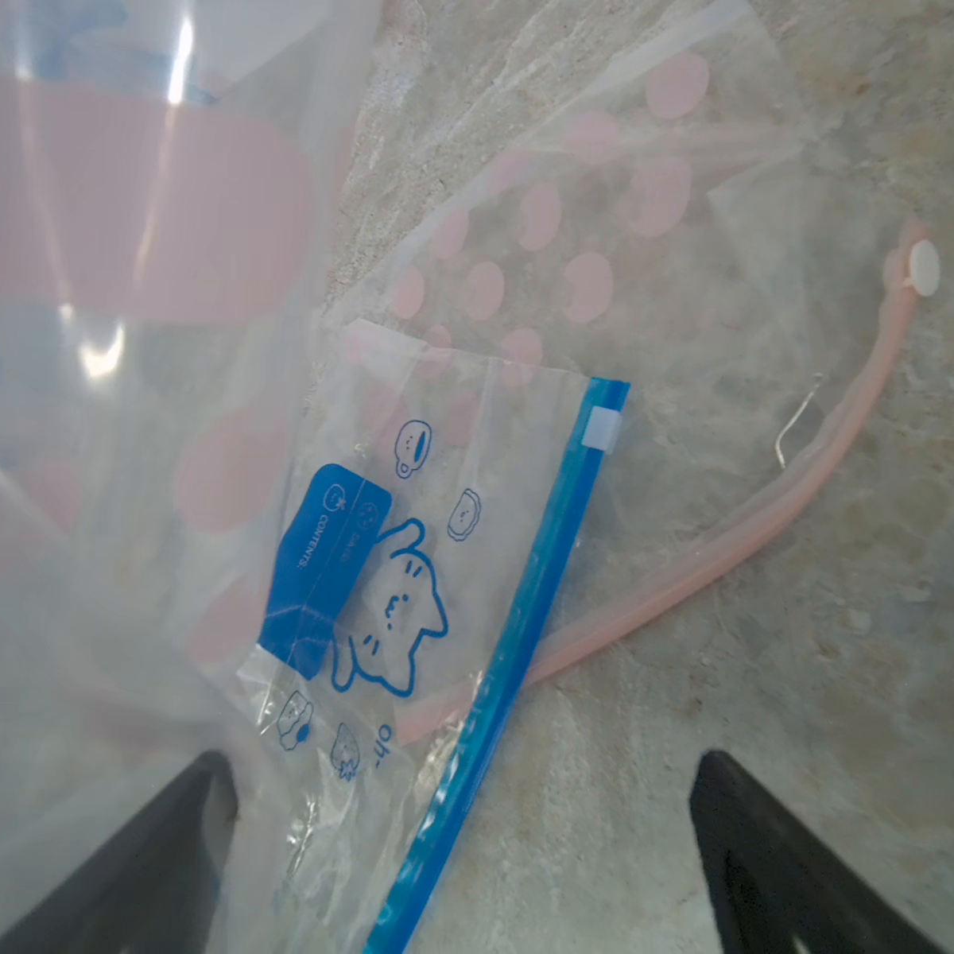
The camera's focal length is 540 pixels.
Operator: How far should the hand move laterally to line up with the blue zipper at (606, 395)? A rough figure will do.
Robot: right by 5 centimetres
Operator: Does the TCP fall short of the blue zipper at (606, 395) after 20 centimetres along its heading?
Robot: no
